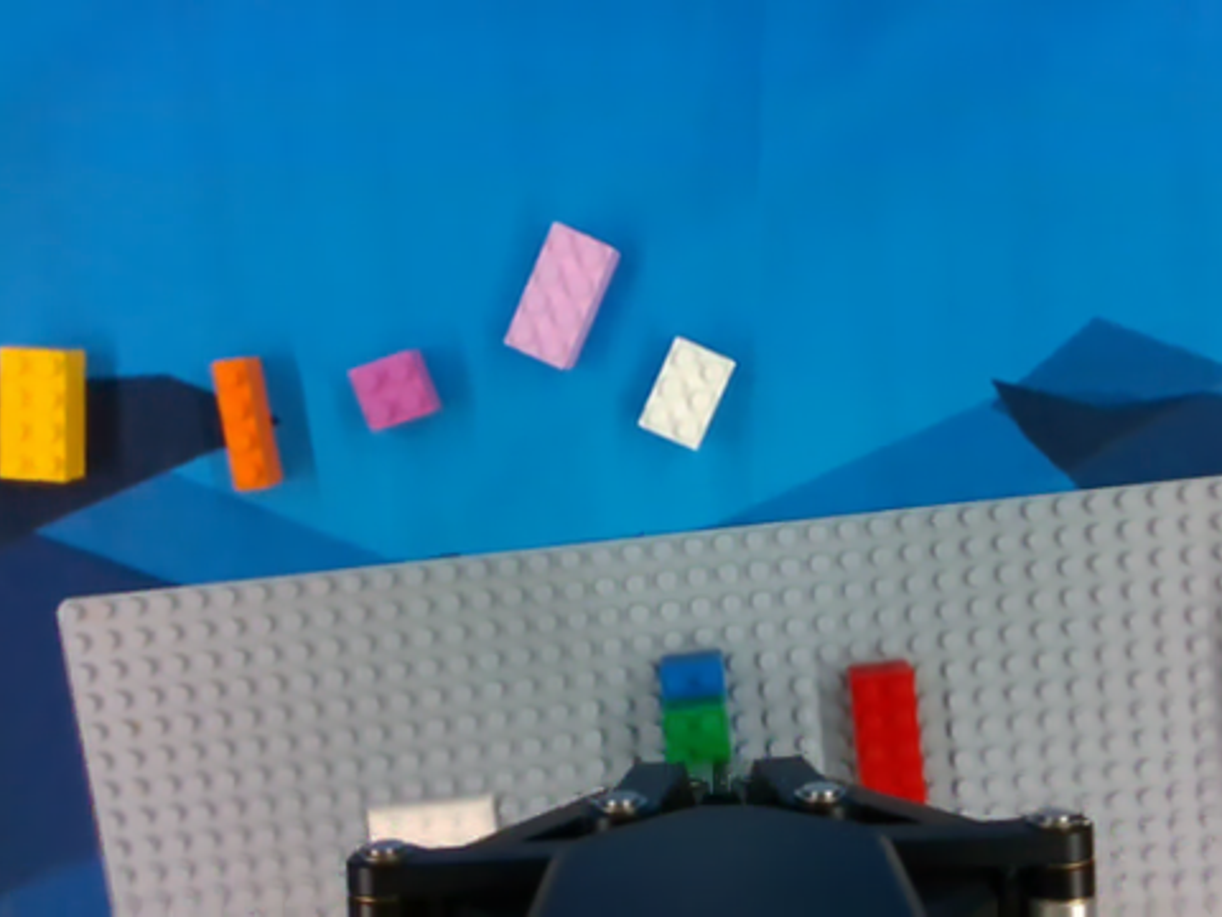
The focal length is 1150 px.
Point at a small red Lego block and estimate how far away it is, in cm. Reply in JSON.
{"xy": [879, 678], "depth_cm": 29.4}
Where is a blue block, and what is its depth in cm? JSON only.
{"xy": [691, 671], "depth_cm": 29.3}
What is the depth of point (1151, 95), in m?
0.286
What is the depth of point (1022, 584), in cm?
30.1
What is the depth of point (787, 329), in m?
0.292
